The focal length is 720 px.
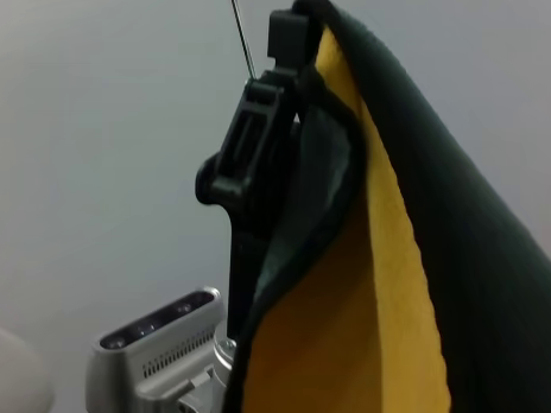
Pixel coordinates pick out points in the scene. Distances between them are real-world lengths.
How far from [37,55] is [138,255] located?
23.2cm

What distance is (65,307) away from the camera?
0.674 m

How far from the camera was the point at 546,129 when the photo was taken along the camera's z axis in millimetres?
735

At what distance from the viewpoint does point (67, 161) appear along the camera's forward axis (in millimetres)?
698

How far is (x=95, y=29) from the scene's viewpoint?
72.9cm

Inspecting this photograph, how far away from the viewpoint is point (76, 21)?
0.730 metres

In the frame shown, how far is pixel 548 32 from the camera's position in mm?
750

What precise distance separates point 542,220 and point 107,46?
0.468 meters

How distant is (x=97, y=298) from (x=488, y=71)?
1.476ft

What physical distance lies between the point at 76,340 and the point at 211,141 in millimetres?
228

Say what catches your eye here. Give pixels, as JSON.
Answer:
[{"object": "towel", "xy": [386, 292]}]

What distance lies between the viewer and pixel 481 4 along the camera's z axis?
753mm

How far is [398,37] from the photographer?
743mm

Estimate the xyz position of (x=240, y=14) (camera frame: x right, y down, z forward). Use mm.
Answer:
(-36, -198, 738)

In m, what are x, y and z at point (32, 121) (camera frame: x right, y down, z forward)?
(-0.241, -0.084, 0.710)
